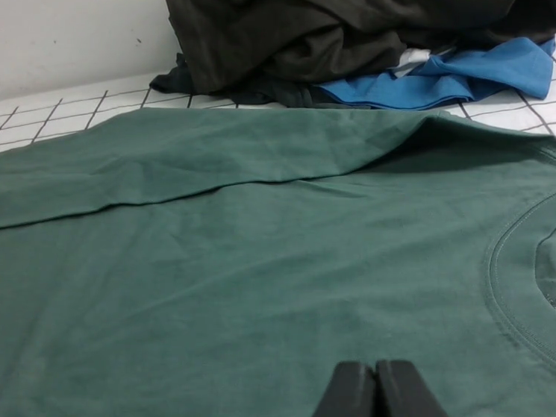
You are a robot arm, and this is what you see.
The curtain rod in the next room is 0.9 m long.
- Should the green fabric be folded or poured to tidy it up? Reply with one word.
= Folded
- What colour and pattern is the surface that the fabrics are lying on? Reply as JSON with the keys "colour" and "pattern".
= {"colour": "white", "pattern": "dark grid lines"}
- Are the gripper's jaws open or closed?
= The gripper is closed, or very nearly so.
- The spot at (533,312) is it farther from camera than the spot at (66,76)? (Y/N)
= N
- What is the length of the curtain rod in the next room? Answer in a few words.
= 0.9 m
